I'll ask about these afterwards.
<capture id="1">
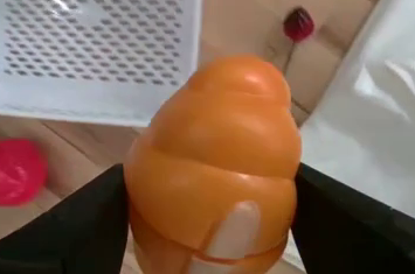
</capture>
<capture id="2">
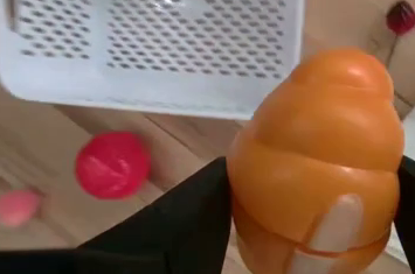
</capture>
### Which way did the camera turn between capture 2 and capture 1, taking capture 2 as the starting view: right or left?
right

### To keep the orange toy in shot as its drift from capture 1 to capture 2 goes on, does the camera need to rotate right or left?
right

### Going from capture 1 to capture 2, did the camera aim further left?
yes

